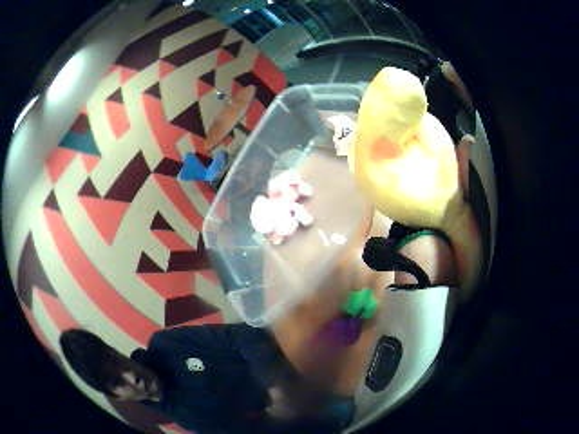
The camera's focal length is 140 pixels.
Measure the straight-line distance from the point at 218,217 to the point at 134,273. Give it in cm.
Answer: ~111.1 centimeters.
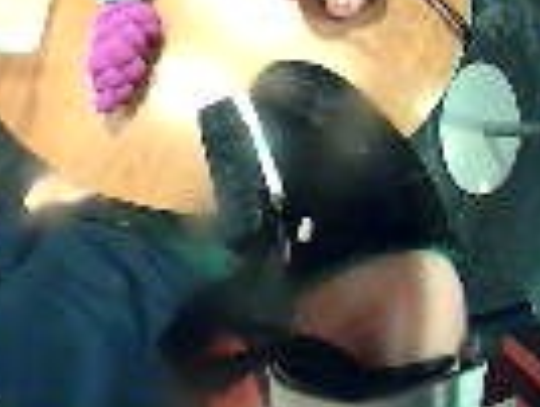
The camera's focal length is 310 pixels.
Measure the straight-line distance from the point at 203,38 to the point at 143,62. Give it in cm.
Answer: ~7.0 centimeters.
